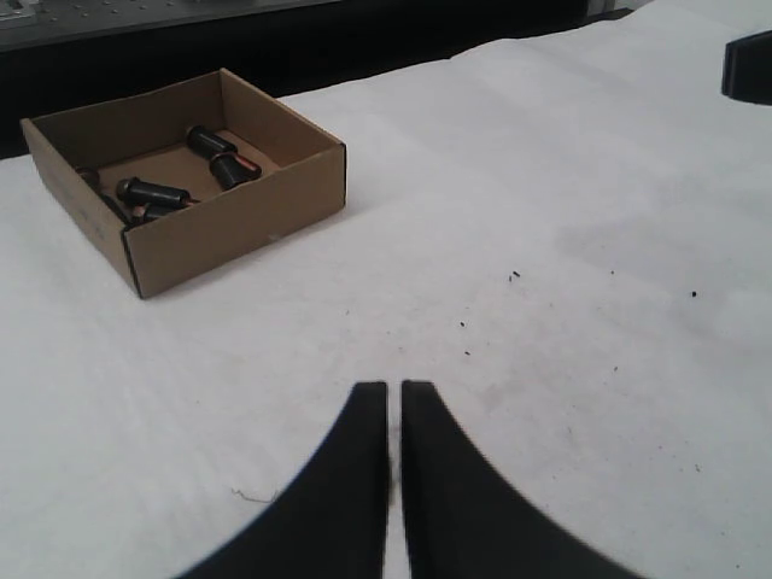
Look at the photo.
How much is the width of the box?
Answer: Close to 15.6 centimeters.
